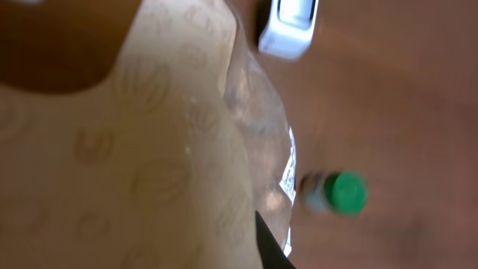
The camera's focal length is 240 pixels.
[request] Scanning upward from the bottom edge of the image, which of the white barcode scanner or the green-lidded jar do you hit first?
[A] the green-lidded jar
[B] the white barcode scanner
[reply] A
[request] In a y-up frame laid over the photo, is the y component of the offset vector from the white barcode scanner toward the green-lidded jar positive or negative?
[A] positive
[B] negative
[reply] B
